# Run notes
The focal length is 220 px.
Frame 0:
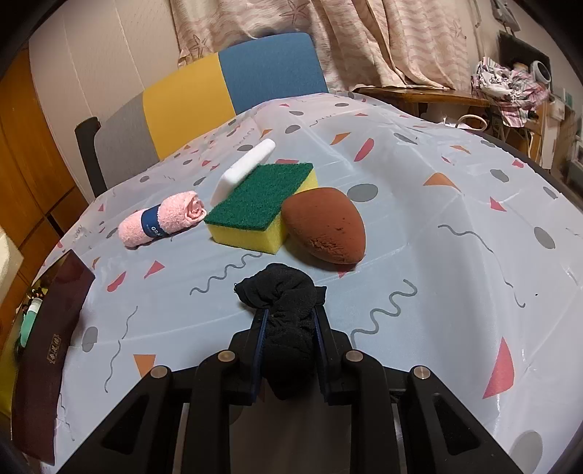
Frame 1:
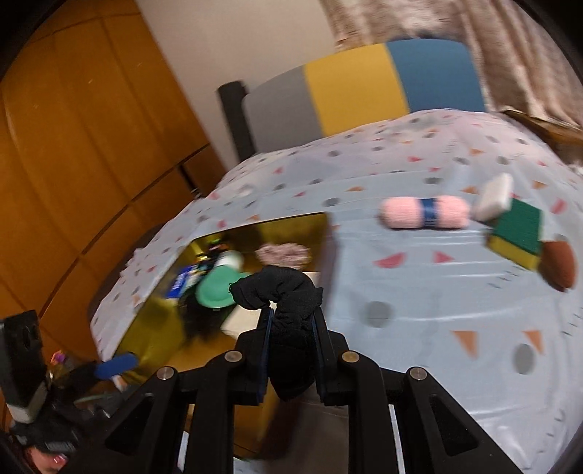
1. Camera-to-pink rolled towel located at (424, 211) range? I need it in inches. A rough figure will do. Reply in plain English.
Around 10 inches.
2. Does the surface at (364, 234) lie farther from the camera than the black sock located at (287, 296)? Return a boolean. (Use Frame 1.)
true
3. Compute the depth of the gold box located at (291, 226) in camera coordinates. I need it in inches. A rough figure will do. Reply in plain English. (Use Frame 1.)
Around 12 inches.
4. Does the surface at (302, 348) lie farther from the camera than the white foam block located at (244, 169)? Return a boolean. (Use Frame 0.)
false
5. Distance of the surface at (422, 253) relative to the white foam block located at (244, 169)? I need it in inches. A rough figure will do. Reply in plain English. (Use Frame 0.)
About 7 inches apart.
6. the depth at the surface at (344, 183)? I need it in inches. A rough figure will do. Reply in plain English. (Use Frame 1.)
It's 17 inches away.
